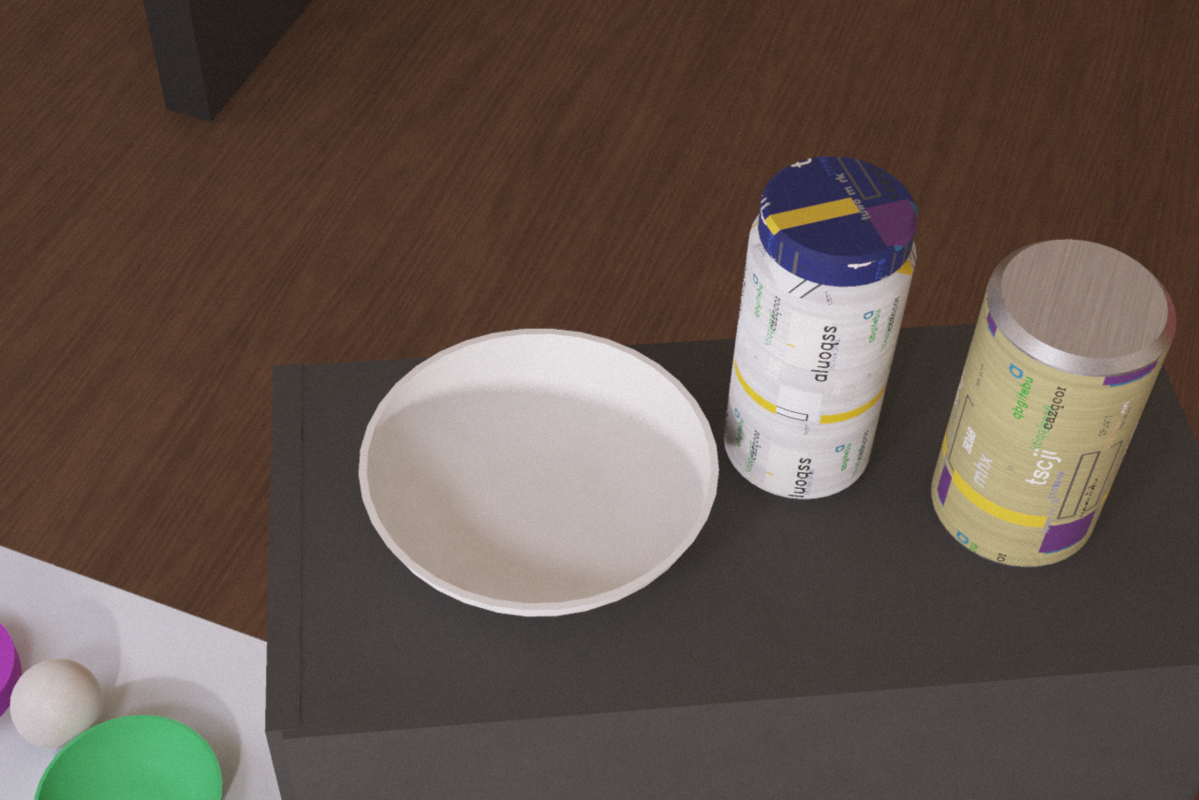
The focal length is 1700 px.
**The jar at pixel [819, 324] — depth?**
604mm

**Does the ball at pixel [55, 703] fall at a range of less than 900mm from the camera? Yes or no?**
No

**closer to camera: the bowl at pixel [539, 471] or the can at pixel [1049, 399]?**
The can

